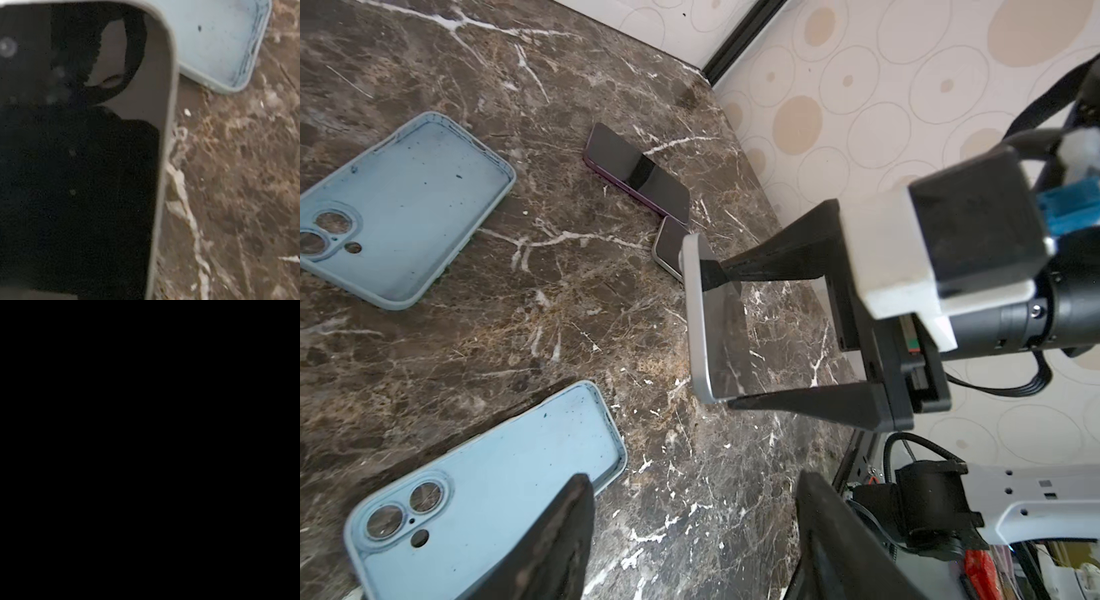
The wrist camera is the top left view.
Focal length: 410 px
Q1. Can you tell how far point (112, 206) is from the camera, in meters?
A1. 0.080

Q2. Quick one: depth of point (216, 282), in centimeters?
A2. 28.1

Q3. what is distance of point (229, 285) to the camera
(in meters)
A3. 0.285

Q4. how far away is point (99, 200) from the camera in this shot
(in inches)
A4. 3.1

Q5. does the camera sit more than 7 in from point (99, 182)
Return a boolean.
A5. false

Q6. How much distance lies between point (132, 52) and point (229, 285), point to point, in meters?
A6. 0.235

